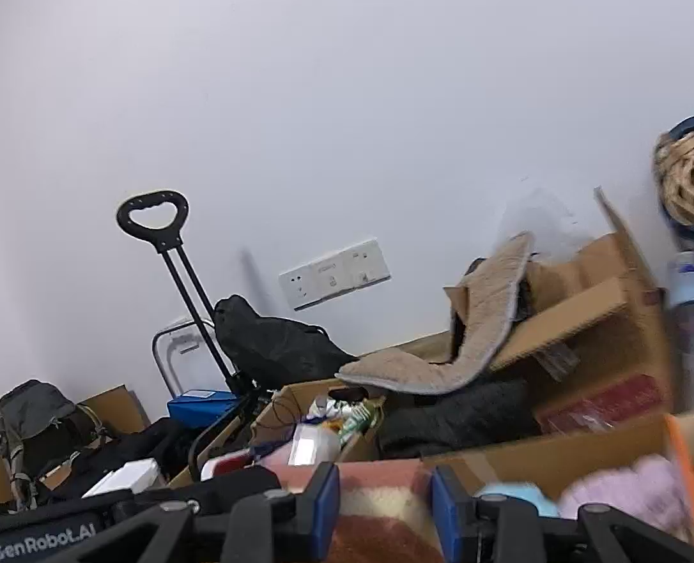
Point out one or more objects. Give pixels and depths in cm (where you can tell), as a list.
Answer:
- open cardboard box (576, 453): 34.4 cm
- trolley handle (154, 217)

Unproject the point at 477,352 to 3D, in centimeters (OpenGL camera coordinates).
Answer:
(14.7, -7.8, -51.9)

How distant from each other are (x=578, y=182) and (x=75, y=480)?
1225mm

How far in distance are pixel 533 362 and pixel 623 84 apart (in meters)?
0.571

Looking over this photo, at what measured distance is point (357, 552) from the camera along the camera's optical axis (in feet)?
0.410

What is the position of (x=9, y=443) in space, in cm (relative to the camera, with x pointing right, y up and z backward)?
(-116.4, -47.8, -124.4)

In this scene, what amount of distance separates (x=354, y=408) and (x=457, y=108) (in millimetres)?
583

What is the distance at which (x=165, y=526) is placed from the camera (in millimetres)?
76

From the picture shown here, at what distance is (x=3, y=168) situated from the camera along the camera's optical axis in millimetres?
1406

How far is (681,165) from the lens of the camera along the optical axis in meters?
0.605

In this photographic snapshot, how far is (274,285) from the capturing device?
1105 mm

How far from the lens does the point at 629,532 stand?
6.8 cm

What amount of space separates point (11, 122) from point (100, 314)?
2.723 feet

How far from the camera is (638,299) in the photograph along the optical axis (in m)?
0.473

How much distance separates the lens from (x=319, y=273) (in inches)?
41.45

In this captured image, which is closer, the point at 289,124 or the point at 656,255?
the point at 656,255

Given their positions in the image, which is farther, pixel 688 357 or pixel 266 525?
pixel 688 357

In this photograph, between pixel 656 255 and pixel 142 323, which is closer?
pixel 656 255
